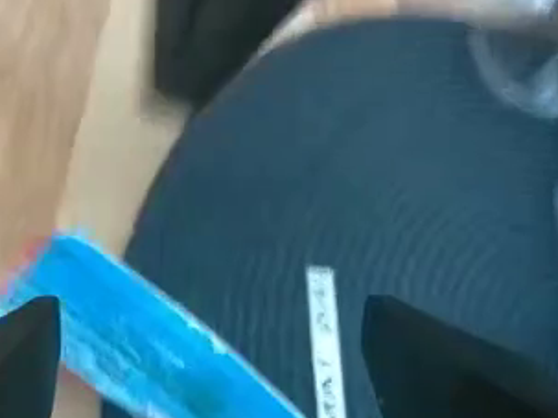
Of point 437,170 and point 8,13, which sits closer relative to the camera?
point 8,13

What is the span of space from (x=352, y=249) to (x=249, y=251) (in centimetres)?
4.0

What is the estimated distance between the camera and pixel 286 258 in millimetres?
204

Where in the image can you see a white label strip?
(321, 350)

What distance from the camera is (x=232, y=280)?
191 mm

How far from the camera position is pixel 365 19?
0.952 feet

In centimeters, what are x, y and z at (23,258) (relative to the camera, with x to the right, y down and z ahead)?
(-7.4, 1.5, 16.3)

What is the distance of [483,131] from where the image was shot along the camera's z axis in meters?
0.284

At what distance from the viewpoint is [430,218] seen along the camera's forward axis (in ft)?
0.798

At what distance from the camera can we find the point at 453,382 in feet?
0.279

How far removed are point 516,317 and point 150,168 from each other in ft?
0.473

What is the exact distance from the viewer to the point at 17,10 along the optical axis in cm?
20.6

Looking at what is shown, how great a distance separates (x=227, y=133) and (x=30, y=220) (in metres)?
0.081

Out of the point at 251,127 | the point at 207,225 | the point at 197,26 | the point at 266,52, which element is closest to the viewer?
the point at 197,26

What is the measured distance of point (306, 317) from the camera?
197 millimetres

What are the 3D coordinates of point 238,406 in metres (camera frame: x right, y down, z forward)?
(-0.010, 0.048, 0.146)

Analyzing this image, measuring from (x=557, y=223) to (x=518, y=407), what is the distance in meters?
0.217

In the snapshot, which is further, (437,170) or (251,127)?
(437,170)
